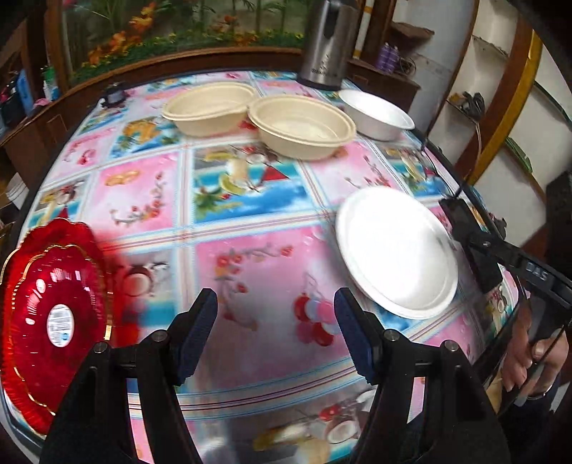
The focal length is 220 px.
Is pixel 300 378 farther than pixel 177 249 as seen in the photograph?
No

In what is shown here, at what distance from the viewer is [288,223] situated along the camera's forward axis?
216 mm

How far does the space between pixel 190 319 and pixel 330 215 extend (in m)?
0.181

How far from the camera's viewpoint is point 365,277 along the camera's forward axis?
15.0 cm

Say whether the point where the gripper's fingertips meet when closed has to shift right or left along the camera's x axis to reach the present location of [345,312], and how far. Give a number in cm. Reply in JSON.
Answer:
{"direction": "right", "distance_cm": 3.4}

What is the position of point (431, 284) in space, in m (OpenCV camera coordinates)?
(0.153, 0.049, 0.172)

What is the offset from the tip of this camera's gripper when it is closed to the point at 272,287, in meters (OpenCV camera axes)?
(-0.002, 0.009, 0.047)

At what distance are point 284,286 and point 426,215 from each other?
7.04 inches

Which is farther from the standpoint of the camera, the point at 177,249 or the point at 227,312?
the point at 177,249

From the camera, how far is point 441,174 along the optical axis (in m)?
0.324

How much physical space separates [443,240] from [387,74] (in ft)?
4.686

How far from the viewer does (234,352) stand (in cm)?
14.4

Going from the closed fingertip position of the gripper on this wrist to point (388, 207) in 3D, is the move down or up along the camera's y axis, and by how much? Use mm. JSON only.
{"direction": "up", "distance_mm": 63}

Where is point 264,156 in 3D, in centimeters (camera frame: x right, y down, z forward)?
(-1.5, -9.9, 27.1)

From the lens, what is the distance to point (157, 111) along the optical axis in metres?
0.338

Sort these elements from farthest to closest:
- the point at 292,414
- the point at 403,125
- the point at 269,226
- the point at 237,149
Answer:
the point at 403,125, the point at 237,149, the point at 269,226, the point at 292,414

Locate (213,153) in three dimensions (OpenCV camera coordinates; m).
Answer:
(-0.080, -0.105, 0.266)

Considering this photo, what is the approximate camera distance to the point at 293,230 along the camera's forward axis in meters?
0.212

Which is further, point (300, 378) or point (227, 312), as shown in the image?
point (227, 312)

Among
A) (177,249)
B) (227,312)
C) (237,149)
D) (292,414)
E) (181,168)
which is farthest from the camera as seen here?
(237,149)

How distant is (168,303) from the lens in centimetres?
15.8

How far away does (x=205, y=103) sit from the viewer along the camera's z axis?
0.323 m

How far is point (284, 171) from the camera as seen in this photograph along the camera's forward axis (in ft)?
0.852

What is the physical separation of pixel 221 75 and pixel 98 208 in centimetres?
49.2

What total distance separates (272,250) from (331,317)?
78 mm

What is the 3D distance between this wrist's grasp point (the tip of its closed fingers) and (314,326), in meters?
0.058

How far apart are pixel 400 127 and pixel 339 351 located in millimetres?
336
